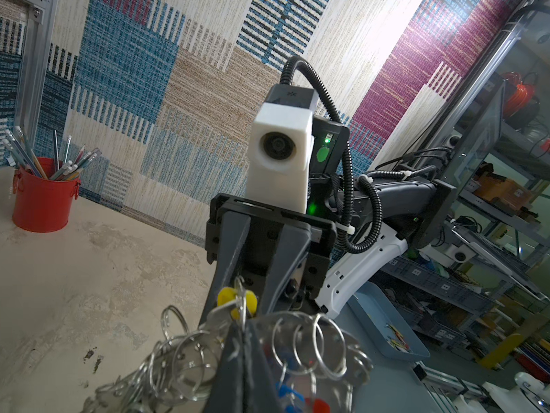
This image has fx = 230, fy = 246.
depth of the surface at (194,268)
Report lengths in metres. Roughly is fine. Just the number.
0.58

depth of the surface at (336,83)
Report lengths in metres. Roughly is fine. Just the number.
0.63

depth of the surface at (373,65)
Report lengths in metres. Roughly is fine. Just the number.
0.63

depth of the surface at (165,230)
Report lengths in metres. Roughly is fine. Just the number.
0.70

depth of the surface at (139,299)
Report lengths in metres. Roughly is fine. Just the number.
0.42

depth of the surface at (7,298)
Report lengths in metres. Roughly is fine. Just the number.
0.29

